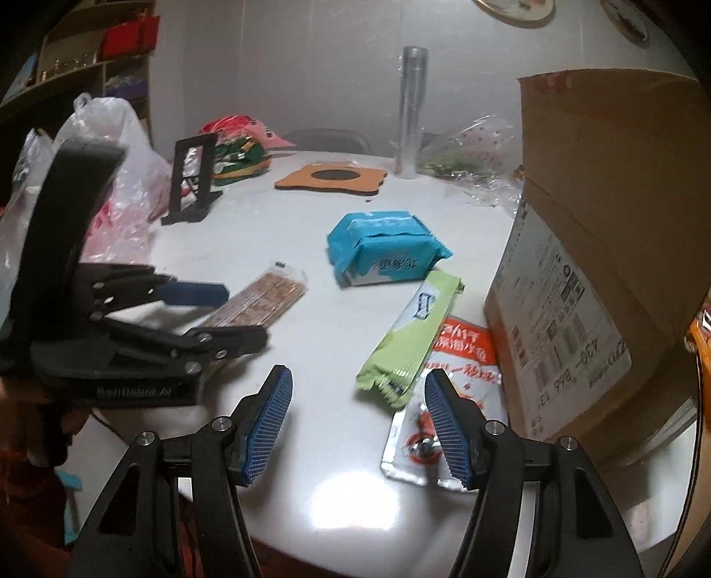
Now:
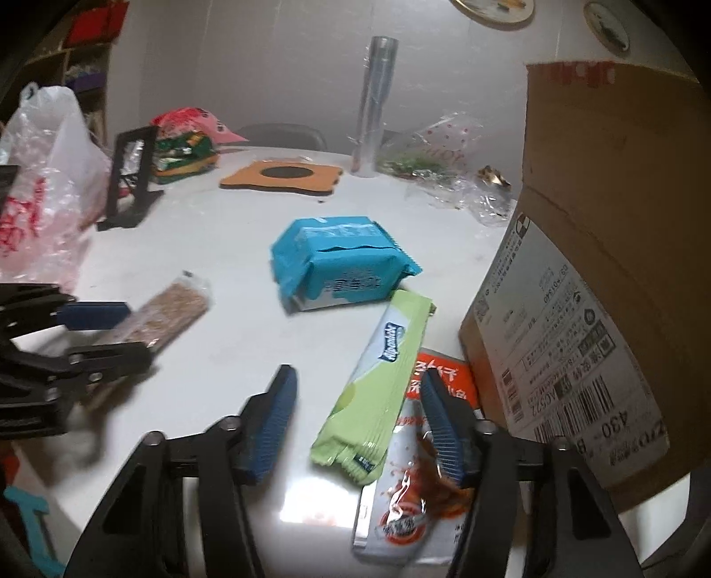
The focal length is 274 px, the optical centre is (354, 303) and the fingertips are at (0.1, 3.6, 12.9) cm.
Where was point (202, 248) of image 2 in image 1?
[265, 238]
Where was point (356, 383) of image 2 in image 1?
[394, 332]
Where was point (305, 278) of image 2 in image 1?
[356, 258]
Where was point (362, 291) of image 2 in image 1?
[403, 270]
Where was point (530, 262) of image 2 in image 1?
[530, 239]
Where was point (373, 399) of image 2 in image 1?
[406, 342]
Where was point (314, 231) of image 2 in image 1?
[363, 222]
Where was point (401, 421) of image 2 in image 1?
[429, 365]
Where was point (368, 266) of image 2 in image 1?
[406, 249]
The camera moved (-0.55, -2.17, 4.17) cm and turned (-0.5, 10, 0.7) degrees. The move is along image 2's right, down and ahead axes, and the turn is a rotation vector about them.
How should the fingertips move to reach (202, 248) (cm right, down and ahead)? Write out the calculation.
Match in image 1: (265, 238)
Lens distortion: too large to triangulate
Estimated depth ≈ 23.4 cm
Right of the camera ≈ -14.8 cm
Down from the camera ≈ -5.3 cm
Offset = (right, down, depth) − fingertips = (-14.8, -5.3, 23.4) − (0.1, 3.6, 12.9) = (-14.9, -8.9, 10.5) cm
Would the fingertips close on that exact spot? no
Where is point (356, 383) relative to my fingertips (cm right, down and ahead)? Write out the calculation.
Match in image 1: (394, 332)
Lens distortion: small
Without the rotation = (394, 332) rotated by (0.5, -10, -0.7) degrees = (346, 329)
Parallax in y = 329 − 383 = -54 px
Pixels from centre = 329 − 303 = 26 px
Depth = (focal length × move down − pixels from centre × move ahead) / parallax = (274 × (-2.17) − 26 × 4.17) / (-54) = (-594.58 − 108.42) / (-54) = -703 / (-54) = 13.0 cm
Right of the camera = (x − centre x) × depth / focal length = (356 − 354) × 13.0 / 274 = 0.1 cm
Down from the camera = (y − centre y) × depth / focal length = (383 − 303) × 13.0 / 274 = 3.8 cm
Offset = (right, down, depth) − fingertips = (0.1, 3.8, 13.0) − (0.1, 3.6, 12.9) = (0.0, 0.2, 0.1) cm
Would the fingertips close on that exact spot? yes
